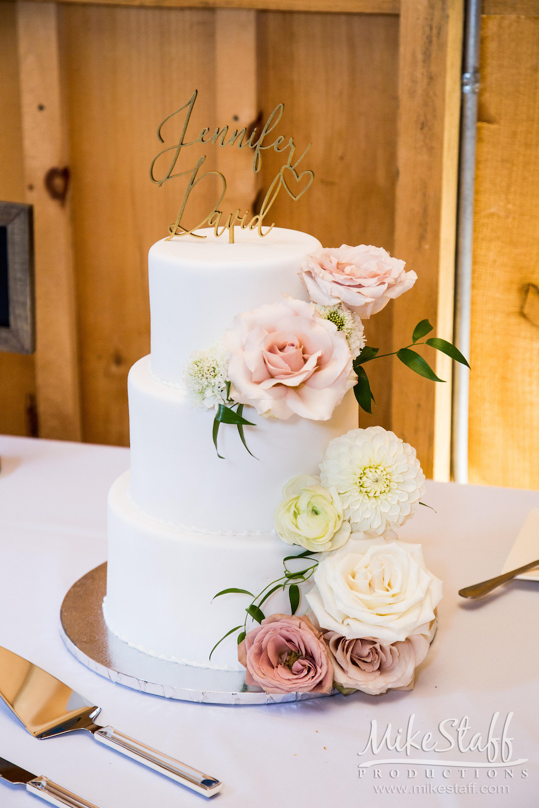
- Along whichever side is longest, how long is the white fondant cake at (184, 470)?
[A] 0.38 meters
[B] 0.26 meters
- [A] 0.38 meters
- 0.1 meters wide hole, the three tier wedding cake at (268, 473) pass or not
[A] No
[B] Yes
- [A] No
- What would the three tier wedding cake at (268, 473) measure tip to tip?
[A] 0.18 meters
[B] 0.39 meters
- [B] 0.39 meters
- 0.3 meters of clearance, enough for the gold wire cake topper?
[A] Yes
[B] No
- [A] Yes
- how far the gold wire cake topper at (235, 138) from the three tier wedding cake at (268, 473)
[A] 0.63 meters
[B] 0.31 meters
- [B] 0.31 meters
